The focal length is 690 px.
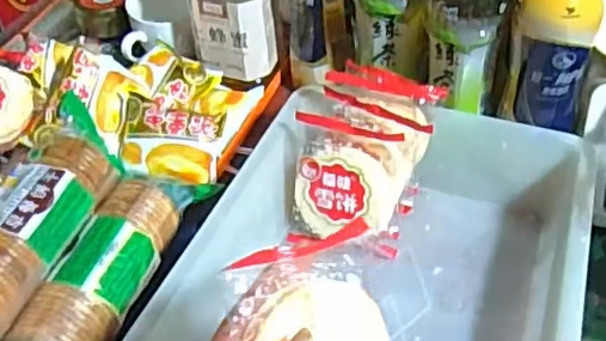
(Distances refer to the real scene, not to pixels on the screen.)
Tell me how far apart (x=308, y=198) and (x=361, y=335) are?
226 millimetres

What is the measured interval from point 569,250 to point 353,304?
200 mm

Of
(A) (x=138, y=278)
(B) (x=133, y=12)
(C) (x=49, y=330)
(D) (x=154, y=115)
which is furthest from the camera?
(B) (x=133, y=12)

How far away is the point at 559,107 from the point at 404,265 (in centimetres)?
17.6

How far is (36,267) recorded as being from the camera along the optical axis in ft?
1.57

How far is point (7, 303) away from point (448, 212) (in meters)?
0.33

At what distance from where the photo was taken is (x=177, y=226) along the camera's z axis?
0.55m

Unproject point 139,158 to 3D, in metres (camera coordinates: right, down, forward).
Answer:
(-0.135, -0.011, 0.589)

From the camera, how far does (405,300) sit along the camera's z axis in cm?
51.2

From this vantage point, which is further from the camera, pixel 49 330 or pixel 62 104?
pixel 62 104

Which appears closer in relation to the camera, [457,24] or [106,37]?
[457,24]

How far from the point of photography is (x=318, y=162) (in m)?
0.53

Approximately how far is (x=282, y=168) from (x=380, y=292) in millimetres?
122

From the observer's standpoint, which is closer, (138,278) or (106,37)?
(138,278)

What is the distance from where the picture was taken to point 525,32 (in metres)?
0.49

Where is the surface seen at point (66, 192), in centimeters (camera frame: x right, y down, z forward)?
(-16.4, 1.4, 50.0)

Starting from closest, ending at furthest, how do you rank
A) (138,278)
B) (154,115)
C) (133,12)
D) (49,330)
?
(49,330) < (138,278) < (154,115) < (133,12)

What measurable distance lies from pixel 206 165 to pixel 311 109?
0.10 m

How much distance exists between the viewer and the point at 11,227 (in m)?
0.47

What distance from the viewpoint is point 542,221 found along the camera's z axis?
55.5 cm

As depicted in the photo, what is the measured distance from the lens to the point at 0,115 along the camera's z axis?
559mm

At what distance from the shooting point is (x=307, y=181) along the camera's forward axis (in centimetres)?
53.7

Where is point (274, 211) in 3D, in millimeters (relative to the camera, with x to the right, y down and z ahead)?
(-21, 30, 545)
